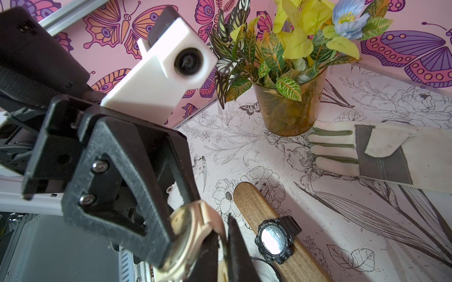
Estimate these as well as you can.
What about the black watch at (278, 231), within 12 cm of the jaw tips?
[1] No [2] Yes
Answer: [1] No
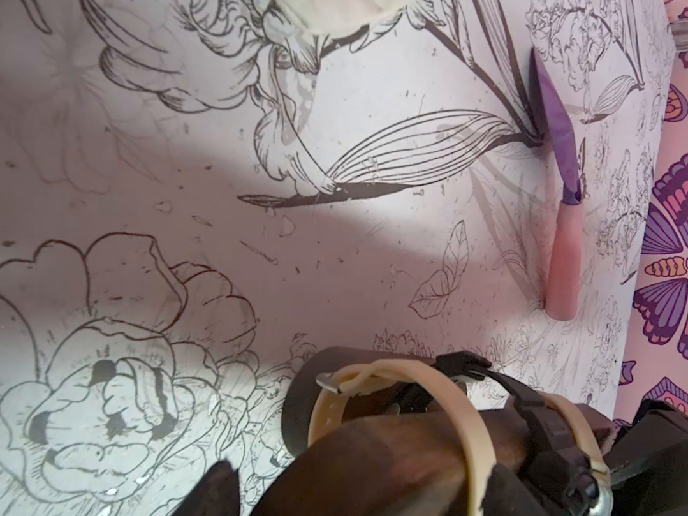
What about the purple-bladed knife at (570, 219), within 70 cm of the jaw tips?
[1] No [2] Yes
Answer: [2] Yes
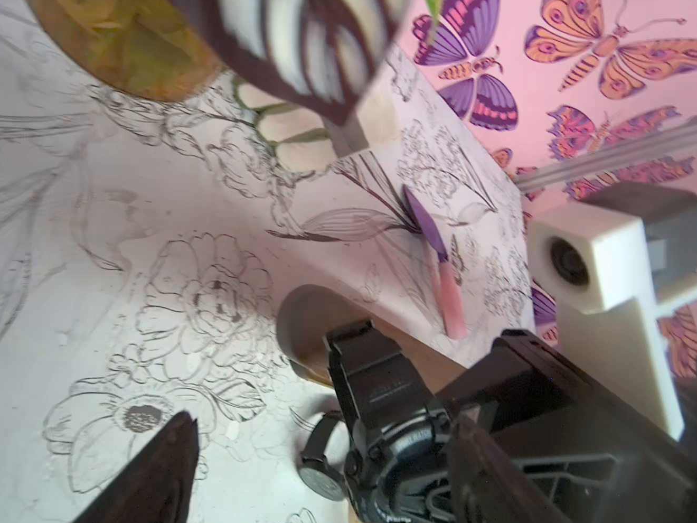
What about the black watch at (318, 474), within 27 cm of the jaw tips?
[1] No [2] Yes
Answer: [2] Yes
